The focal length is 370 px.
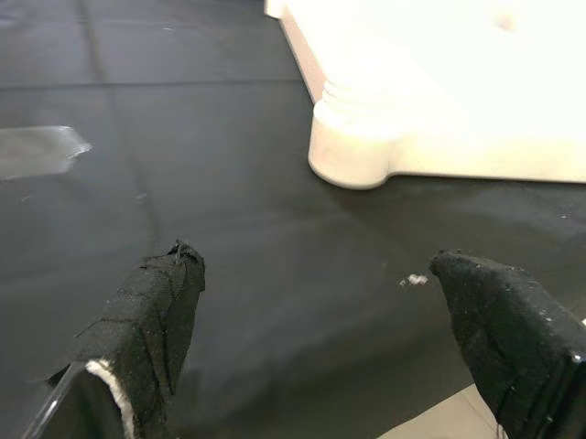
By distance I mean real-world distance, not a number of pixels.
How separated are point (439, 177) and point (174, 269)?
237mm

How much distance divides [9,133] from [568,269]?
35.4 cm

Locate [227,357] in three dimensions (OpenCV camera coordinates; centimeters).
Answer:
(-2.8, 5.7, 15.1)

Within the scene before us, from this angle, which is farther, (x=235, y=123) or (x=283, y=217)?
(x=235, y=123)

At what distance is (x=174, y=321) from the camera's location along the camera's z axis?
80 millimetres

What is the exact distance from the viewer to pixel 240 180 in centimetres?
23.2

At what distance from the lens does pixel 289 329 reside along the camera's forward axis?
166 mm

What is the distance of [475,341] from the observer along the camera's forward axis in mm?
84

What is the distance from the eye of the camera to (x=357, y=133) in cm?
22.2

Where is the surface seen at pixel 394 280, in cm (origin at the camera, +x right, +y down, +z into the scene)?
(5.2, 3.3, 19.6)

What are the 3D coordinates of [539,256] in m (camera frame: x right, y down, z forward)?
(0.153, 0.024, 0.229)

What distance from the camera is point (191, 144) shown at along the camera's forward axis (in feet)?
0.828

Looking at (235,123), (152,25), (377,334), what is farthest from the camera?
(152,25)

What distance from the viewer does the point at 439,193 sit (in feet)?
0.844

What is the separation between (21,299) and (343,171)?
17.8 cm

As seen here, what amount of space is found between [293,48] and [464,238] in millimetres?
288

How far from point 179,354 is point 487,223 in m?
0.223

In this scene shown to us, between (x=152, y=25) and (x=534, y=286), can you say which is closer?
(x=534, y=286)

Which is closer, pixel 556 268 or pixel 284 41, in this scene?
pixel 556 268

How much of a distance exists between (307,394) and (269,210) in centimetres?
10.2

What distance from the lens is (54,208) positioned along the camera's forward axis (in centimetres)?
19.0

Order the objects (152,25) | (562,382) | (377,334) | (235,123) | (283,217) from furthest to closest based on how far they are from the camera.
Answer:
1. (152,25)
2. (235,123)
3. (283,217)
4. (377,334)
5. (562,382)

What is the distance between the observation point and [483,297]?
8.2 cm
